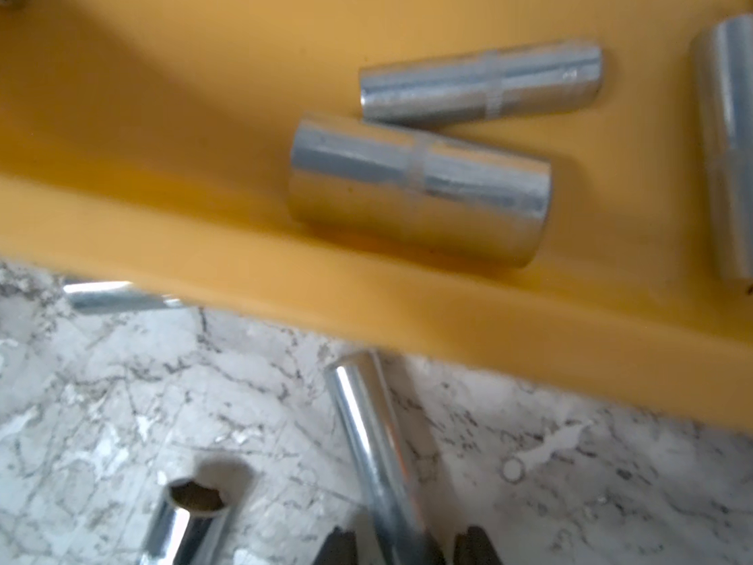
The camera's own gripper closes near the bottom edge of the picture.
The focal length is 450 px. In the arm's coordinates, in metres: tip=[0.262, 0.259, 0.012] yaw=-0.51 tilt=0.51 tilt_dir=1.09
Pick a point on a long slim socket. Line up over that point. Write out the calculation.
Long slim socket: at (383, 471)
Spot straight below the gripper: (410, 563)
Gap right in the image ~ -0.006 m
Gap up in the image ~ 0.019 m
Image right, in the arm's axes = (cos(yaw), sin(yaw)) = (cos(-0.51), sin(-0.51)) = (0.873, -0.488)
Image up, in the arm's axes = (-sin(yaw), cos(yaw)) = (0.488, 0.873)
Move = gap right * image right + gap up * image up = -0.006 * (0.873, -0.488) + 0.019 * (0.488, 0.873) = (0.004, 0.020) m
Target = tip + move = (0.262, 0.259) + (0.004, 0.020) = (0.266, 0.279) m
Distance to move = sqrt(0.004**2 + 0.020**2) = 0.02040 m
Lined up to begin with (within 0.02 m)? 0.02040 >= 0.02, so no
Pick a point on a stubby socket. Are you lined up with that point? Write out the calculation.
Stubby socket: at (178, 555)
Spot straight below the gripper: (410, 563)
Gap right in the image ~ -0.047 m
Gap up in the image ~ 0.004 m
Image right, in the arm's axes = (cos(yaw), sin(yaw)) = (cos(-0.51), sin(-0.51)) = (0.873, -0.488)
Image up, in the arm's axes = (-sin(yaw), cos(yaw)) = (0.488, 0.873)
Move = gap right * image right + gap up * image up = -0.047 * (0.873, -0.488) + 0.004 * (0.488, 0.873) = (-0.039, 0.026) m
Target = tip + move = (0.262, 0.259) + (-0.039, 0.026) = (0.223, 0.285) m
Distance to move = sqrt((-0.039)**2 + 0.026**2) = 0.047 m
Lined up (within 0.02 m)? 0.047 >= 0.02, so no
